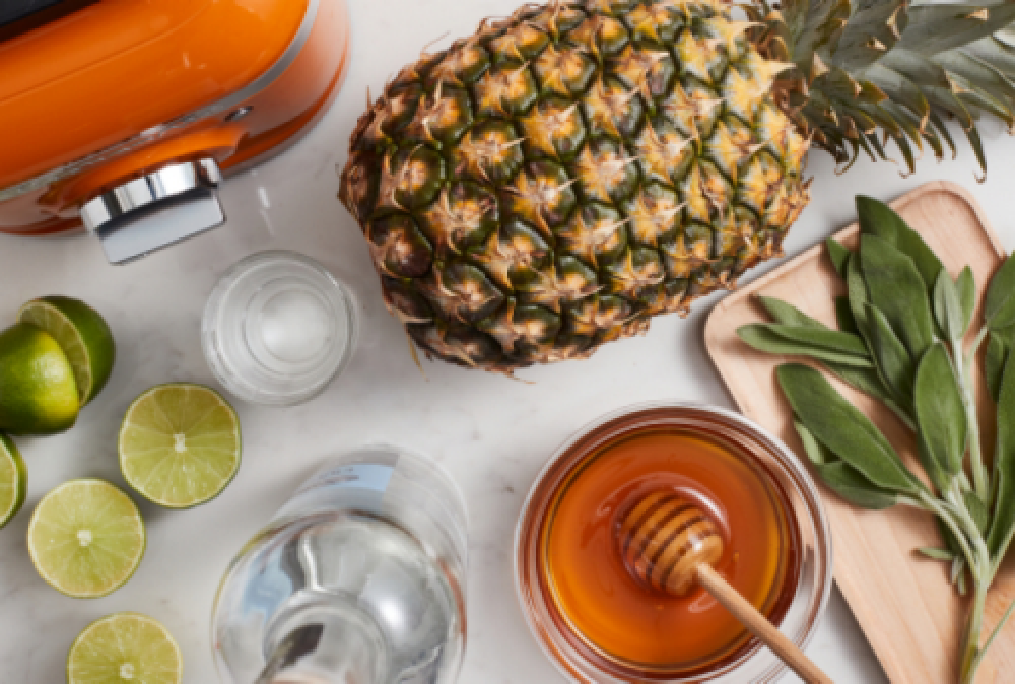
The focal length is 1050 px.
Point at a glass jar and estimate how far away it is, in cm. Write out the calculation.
Pixel: (739, 443)
Opposite edges: (516, 569), (825, 520)
Span in the image = sqrt((825 - 516)^2 + (569 - 520)^2) = 313 px
Actual span ≈ 12.2 cm
Depth = focal length * actual span / span in the image = 1050 * 12.2 / 313 = 40.9 cm
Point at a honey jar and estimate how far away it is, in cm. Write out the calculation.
Pixel: (626, 605)
Opposite edges: (516, 581), (825, 516)
Span in the image = sqrt((825 - 516)^2 + (581 - 516)^2) = 316 px
Actual span ≈ 12.5 cm
Depth = focal length * actual span / span in the image = 1050 * 12.5 / 316 = 41.5 cm
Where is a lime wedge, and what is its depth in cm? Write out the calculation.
Pixel: (179, 445)
Opposite edges: (151, 500), (210, 388)
Span in the image = sqrt((210 - 151)^2 + (500 - 388)^2) = 127 px
Actual span ≈ 5.0 cm
Depth = focal length * actual span / span in the image = 1050 * 5.0 / 127 = 41.3 cm
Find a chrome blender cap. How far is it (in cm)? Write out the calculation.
Pixel: (155, 210)
Opposite edges: (94, 234), (220, 181)
Span in the image = sqrt((220 - 94)^2 + (234 - 181)^2) = 137 px
Actual span ≈ 4.5 cm
Depth = focal length * actual span / span in the image = 1050 * 4.5 / 137 = 34.5 cm
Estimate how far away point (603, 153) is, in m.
0.34
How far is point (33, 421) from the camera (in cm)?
39.7
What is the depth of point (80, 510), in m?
0.42
